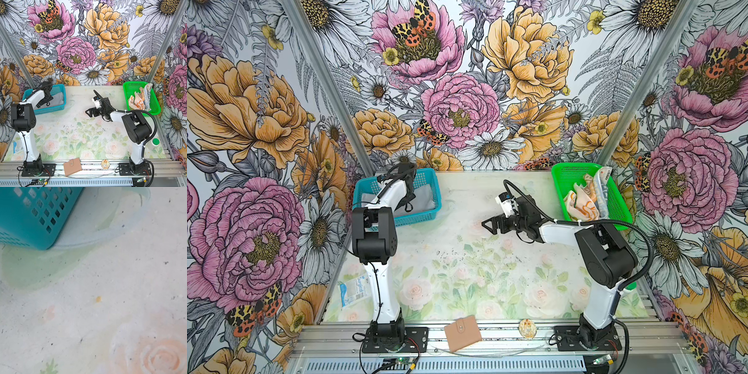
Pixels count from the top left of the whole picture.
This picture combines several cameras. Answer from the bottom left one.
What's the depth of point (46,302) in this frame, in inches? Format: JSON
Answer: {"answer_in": 10.8}
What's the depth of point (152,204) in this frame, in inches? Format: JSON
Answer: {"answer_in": 9.9}
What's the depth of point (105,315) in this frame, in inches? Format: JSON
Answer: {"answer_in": 8.6}
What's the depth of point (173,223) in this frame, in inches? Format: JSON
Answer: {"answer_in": 8.8}
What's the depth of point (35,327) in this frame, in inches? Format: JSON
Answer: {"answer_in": 10.4}
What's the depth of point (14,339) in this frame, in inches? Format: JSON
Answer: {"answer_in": 10.9}
